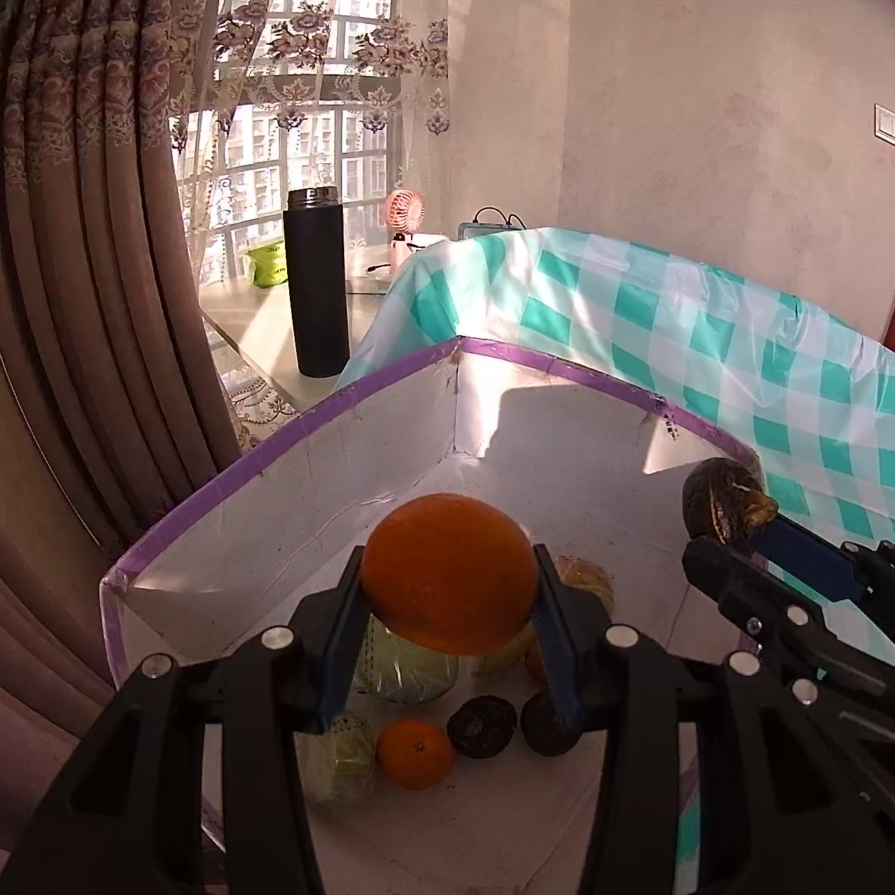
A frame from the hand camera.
Operator: If the camera's near clipping plane were pushed steadily outward, which of the orange at pixel <447, 566> or the dark fruit at pixel <482, 728> would get clipped first?
Robot: The orange.
Operator: With only the camera's flash lighting them and equally reflective surfaces, which should I tell someone will look dimmer, the orange at pixel <447, 566> or the dark fruit at pixel <482, 728>?
Robot: The dark fruit.
